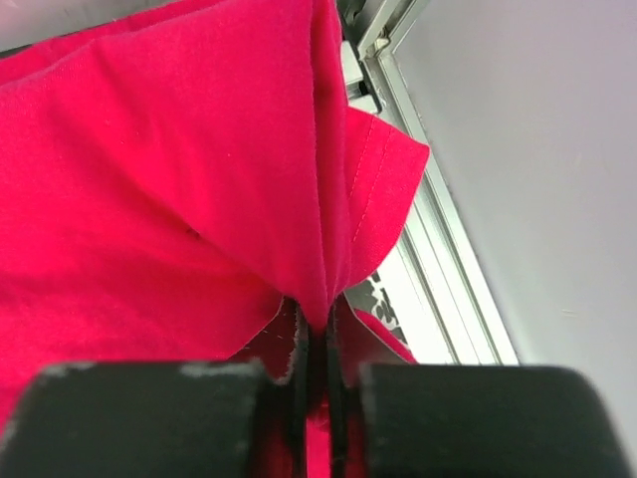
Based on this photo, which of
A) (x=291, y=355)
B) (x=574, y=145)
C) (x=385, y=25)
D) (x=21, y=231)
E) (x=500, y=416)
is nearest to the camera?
(x=500, y=416)

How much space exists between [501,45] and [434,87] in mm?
46

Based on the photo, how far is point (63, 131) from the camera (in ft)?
0.413

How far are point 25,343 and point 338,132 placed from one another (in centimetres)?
12.4

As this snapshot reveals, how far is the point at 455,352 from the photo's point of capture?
199 millimetres

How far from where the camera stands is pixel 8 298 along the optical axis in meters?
0.120

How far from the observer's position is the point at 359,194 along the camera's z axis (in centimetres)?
15.3

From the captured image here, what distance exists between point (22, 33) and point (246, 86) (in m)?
0.101

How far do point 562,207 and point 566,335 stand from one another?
0.215 ft

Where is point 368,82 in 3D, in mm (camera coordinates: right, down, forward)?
(23, -81, 196)

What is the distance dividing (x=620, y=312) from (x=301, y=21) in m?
0.167

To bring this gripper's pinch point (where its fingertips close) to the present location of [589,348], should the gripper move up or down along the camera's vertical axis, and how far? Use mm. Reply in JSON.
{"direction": "down", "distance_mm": 28}

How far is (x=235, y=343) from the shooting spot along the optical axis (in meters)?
0.134

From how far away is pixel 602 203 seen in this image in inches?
5.67

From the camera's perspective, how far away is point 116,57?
127mm

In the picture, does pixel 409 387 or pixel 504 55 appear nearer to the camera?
pixel 409 387

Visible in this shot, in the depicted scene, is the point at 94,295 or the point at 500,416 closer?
the point at 500,416

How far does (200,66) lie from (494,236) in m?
0.159

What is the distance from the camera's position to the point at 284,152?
129 mm

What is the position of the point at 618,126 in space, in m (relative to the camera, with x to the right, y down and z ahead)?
(0.100, -0.039, 0.130)

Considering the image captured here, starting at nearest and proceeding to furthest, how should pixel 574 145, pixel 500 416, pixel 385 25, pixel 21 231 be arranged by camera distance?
pixel 500 416 → pixel 21 231 → pixel 574 145 → pixel 385 25

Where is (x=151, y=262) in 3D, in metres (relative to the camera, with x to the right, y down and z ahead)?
(-0.059, 0.007, 0.135)

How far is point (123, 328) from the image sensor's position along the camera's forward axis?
0.129m

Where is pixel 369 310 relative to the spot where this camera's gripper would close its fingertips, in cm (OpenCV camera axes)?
(2.3, 1.1, 2.8)

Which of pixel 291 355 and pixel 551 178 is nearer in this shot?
pixel 291 355

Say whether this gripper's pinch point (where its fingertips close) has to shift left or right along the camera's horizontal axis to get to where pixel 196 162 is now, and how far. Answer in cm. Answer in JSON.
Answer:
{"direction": "left", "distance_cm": 4.1}

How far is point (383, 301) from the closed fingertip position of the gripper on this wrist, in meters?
0.042
